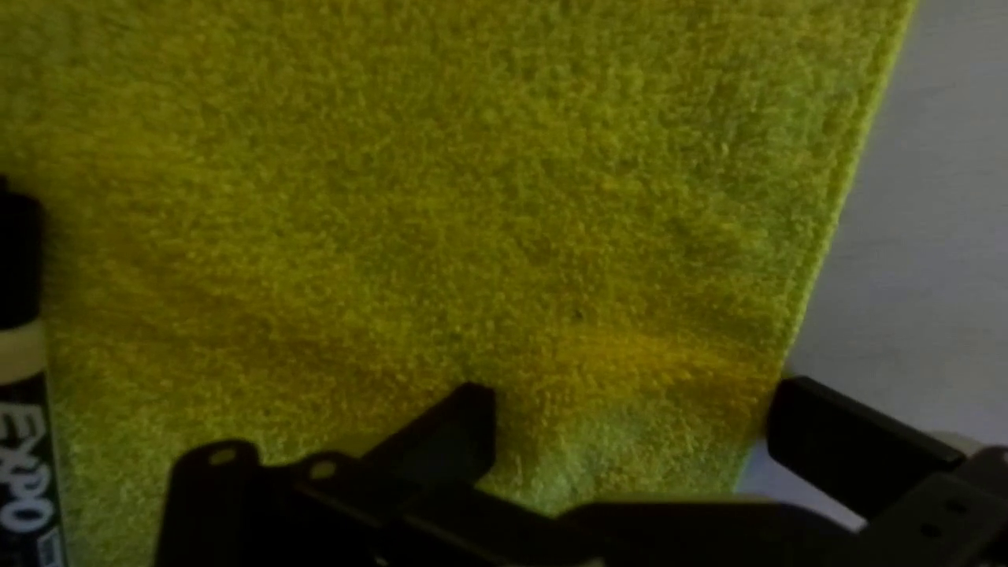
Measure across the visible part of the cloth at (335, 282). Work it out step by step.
Real span ~ 17.6 cm
Endpoints: (46, 282), (812, 282)
Span in the image = 812 - 46 = 766 px
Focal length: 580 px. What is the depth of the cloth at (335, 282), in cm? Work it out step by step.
Distance from the camera = focal length * real span / span in the image = 580 * 17.6 / 766 = 13.3 cm
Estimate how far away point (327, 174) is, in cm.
12.7
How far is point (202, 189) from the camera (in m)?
0.128
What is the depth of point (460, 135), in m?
0.123
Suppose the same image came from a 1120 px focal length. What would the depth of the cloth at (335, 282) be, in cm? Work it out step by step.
Distance from the camera = focal length * real span / span in the image = 1120 * 17.6 / 766 = 25.7 cm
